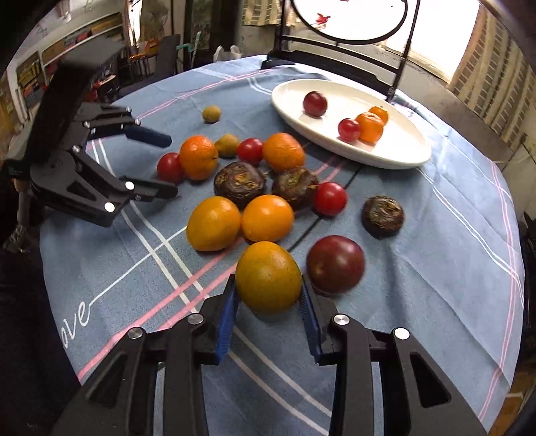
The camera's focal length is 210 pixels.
**Which way, left or right, should the yellow-green fruit at (211, 112) be dragged across the image to reach the white plate at (402, 147)?**
right

**Direction check: does moving the red tomato at (330, 199) to the yellow-green fruit at (211, 112) mean going left or right in the image?**
left

**is the red tomato at (330, 199) too wide for a gripper opening of 50 mm?**
no

**to bring the white plate at (402, 147) to the red tomato at (330, 199), closer to camera or farther from camera?**
closer

